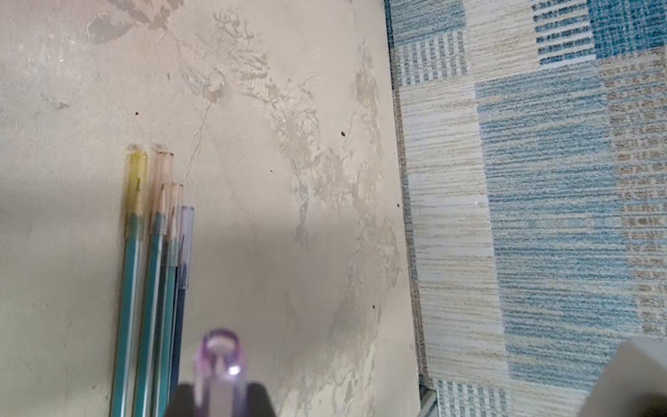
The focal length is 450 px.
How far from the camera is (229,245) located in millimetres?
316

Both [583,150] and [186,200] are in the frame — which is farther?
[583,150]

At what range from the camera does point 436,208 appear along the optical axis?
0.741 meters

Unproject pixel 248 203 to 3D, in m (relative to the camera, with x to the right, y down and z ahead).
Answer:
(-0.067, -0.004, 0.341)

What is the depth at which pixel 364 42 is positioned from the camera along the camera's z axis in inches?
23.47

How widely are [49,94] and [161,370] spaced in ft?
0.503

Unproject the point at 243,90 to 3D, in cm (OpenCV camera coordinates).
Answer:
(-7.2, -8.8, 34.4)

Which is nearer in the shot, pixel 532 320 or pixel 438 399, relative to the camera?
pixel 532 320

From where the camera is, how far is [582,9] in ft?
2.143

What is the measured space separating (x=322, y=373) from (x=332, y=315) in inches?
2.02

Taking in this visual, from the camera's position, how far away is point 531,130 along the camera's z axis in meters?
0.686

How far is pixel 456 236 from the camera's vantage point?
73.0 cm

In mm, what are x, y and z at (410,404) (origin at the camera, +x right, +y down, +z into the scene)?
(88, 231, 642)

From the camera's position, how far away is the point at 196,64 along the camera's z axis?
293 mm

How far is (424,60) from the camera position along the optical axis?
73.5 cm

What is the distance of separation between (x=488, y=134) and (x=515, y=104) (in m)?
0.052

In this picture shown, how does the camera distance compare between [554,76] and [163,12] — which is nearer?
[163,12]

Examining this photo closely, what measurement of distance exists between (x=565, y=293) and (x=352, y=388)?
34.2 cm

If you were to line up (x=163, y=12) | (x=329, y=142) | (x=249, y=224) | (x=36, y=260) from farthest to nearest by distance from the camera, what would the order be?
(x=329, y=142) → (x=249, y=224) → (x=163, y=12) → (x=36, y=260)

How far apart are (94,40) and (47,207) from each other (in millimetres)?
90

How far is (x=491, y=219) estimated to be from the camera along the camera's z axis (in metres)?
0.712

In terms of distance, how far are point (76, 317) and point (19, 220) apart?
0.174 feet

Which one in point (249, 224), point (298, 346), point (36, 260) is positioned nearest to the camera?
point (36, 260)
